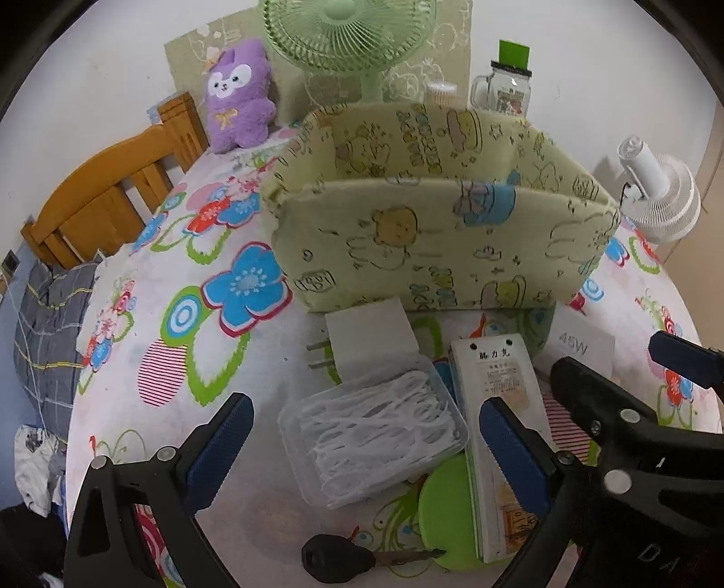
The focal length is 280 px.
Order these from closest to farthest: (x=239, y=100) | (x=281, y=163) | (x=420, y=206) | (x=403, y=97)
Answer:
1. (x=420, y=206)
2. (x=281, y=163)
3. (x=239, y=100)
4. (x=403, y=97)

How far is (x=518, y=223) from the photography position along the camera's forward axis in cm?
10.9

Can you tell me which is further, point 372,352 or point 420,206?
point 372,352

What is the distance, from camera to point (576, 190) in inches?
5.13

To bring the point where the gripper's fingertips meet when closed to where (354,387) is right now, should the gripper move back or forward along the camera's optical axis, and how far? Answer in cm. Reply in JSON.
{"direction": "forward", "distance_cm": 2.1}

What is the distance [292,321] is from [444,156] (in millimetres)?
196

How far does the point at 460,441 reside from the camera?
0.413ft

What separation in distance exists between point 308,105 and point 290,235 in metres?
0.491

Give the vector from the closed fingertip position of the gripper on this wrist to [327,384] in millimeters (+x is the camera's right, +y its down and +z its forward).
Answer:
(-23, 6, 32)

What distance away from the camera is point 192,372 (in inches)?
6.76

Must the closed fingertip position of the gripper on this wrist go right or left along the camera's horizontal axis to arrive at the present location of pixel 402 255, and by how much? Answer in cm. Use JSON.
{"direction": "right", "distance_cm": 1.9}

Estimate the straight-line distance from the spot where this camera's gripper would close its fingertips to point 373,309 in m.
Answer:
0.049

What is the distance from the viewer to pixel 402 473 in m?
0.122

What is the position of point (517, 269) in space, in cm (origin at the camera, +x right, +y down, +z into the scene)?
(8.4, -2.6, 13.6)

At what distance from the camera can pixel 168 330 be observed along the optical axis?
0.634ft

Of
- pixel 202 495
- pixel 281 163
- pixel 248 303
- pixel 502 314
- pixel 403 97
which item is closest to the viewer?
pixel 202 495

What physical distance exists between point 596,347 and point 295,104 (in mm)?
598

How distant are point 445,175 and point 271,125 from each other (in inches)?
17.02

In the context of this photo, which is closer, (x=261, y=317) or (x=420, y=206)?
(x=420, y=206)

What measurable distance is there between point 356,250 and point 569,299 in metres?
0.152

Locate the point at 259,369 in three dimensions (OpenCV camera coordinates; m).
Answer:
(-0.070, 0.035, 0.171)

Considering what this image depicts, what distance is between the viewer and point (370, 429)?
13.8cm

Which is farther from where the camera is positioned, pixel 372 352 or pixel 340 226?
pixel 372 352

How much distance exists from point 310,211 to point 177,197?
0.368 metres

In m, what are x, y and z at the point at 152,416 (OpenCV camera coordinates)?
(-0.159, 0.075, 0.152)

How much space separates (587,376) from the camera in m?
0.073

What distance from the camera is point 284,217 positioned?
111mm
